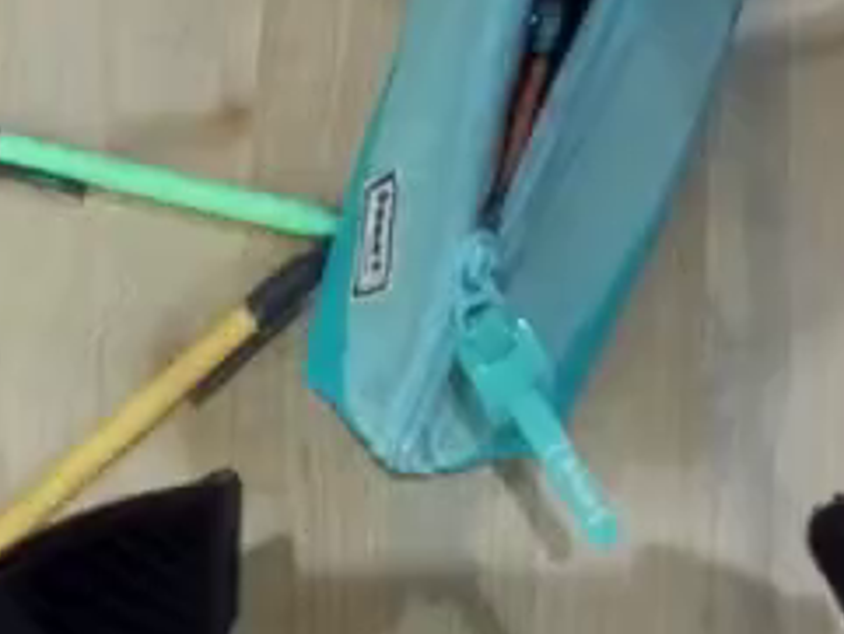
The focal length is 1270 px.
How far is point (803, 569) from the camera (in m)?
0.355
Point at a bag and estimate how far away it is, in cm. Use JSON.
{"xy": [474, 285], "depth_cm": 29.5}
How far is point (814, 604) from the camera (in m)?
0.353
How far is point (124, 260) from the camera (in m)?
0.398
